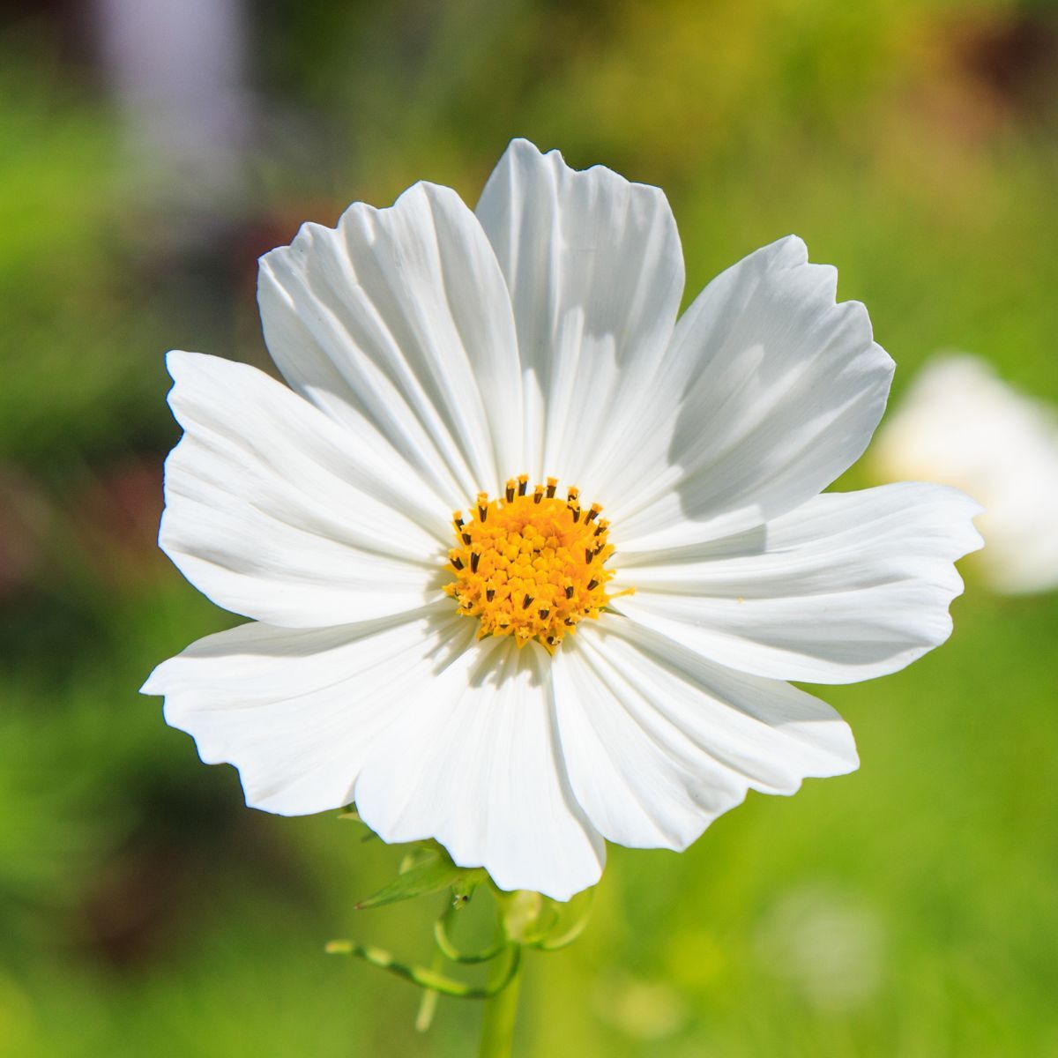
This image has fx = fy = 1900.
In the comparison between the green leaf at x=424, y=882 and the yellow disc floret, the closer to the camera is the green leaf.
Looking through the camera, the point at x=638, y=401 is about 18.0 cm away.
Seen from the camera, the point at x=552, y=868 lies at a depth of 15.3 cm.
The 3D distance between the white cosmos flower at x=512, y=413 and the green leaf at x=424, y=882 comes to 5.1 cm.
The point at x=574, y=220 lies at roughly 17.3 cm from the camera.
